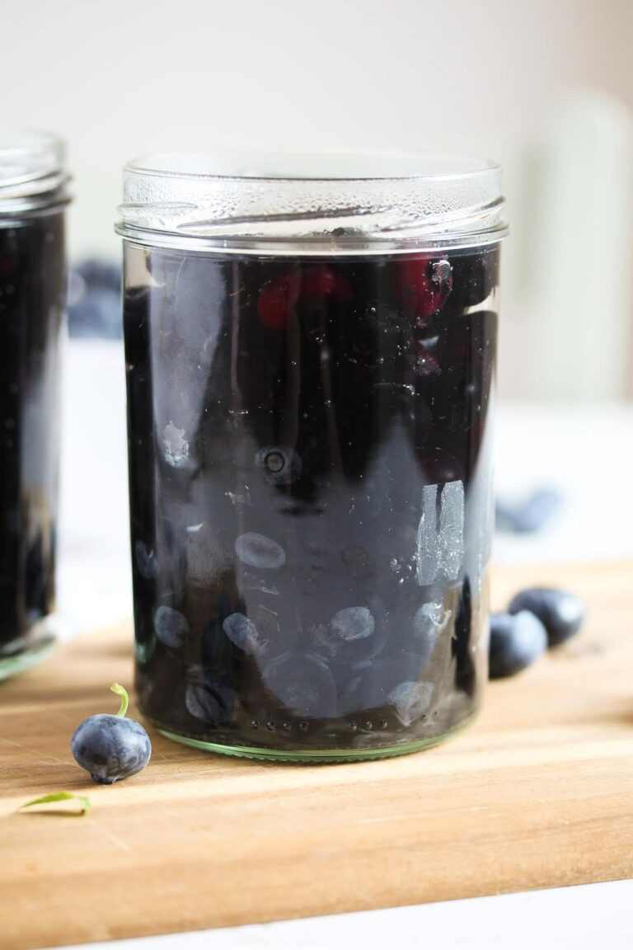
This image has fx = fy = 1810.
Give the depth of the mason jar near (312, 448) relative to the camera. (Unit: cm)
The mason jar near (312, 448) sits about 36.8 cm away.

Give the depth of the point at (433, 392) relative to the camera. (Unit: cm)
The point at (433, 392) sits about 37.5 cm away.

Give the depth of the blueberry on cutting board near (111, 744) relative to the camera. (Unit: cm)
The blueberry on cutting board near (111, 744) sits about 37.3 cm away.

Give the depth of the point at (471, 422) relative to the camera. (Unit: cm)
The point at (471, 422) sits about 38.5 cm away.

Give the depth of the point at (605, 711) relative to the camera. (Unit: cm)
The point at (605, 711) sits about 42.2 cm away.

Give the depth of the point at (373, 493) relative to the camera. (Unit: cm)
The point at (373, 493) sits about 37.2 cm away.

